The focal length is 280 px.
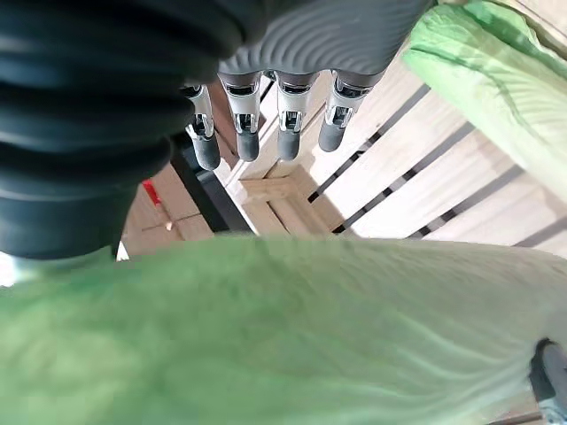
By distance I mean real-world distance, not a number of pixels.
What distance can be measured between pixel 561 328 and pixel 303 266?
3.08 inches

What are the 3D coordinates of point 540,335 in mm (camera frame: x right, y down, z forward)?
(77, 31, 79)

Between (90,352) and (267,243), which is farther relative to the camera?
(267,243)

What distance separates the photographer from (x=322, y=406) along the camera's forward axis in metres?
0.07

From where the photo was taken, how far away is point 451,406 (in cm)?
6.7

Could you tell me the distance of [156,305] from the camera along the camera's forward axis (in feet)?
0.22

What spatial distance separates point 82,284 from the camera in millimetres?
61

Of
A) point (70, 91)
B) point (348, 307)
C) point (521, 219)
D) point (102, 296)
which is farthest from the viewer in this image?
point (521, 219)

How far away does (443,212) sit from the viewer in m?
0.39

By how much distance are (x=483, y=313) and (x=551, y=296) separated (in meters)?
0.02

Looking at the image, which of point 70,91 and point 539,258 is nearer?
point 70,91

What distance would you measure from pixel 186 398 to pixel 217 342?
0.048ft

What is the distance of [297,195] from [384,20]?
0.44 metres

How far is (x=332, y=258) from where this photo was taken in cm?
8.7

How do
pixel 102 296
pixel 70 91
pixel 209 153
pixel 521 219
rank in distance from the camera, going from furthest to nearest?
pixel 521 219 → pixel 209 153 → pixel 102 296 → pixel 70 91

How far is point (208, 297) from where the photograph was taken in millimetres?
85

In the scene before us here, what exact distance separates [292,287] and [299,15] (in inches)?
2.92

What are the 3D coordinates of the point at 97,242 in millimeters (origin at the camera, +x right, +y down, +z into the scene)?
(-37, 4, 61)

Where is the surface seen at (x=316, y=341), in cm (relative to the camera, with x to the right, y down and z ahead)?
(1.4, 3.4, 8.2)

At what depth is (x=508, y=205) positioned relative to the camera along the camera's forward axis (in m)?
0.34

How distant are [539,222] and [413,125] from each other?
0.19m

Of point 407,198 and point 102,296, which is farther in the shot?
point 407,198

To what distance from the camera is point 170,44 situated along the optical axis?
0.138ft
